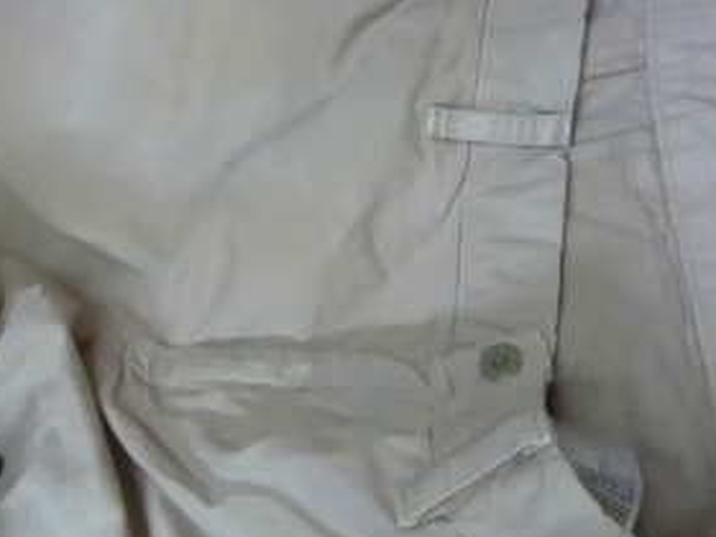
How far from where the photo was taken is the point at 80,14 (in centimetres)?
45.2

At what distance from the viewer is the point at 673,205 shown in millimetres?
330

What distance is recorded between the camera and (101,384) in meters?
0.359

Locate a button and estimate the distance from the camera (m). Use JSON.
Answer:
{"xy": [494, 361], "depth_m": 0.338}

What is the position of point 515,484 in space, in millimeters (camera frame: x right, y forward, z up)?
(43, 236, -60)

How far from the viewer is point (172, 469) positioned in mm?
318

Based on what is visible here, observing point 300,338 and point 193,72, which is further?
point 193,72

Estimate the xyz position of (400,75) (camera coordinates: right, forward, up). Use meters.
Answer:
(0.017, 0.378, 0.086)

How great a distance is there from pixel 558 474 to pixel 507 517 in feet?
0.067

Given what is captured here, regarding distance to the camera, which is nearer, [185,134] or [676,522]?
[676,522]

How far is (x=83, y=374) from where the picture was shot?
13.70 inches

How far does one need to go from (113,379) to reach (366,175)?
0.479ft

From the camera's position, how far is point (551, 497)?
23.1 centimetres

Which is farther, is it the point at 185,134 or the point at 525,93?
the point at 185,134

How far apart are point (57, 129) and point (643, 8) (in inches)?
11.73

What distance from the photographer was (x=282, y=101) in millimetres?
398

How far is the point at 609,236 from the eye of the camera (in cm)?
33.7

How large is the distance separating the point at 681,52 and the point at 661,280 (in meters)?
0.089
